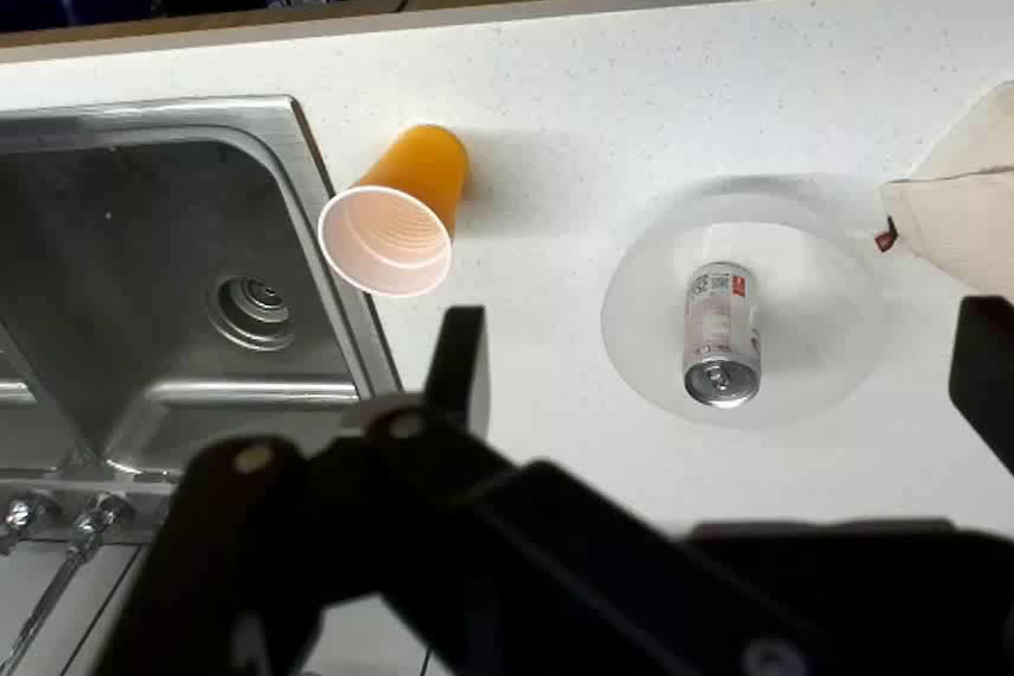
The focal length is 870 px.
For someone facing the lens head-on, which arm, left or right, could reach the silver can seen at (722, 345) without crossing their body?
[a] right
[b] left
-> b
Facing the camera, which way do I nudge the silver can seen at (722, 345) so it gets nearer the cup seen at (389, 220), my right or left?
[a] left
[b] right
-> b
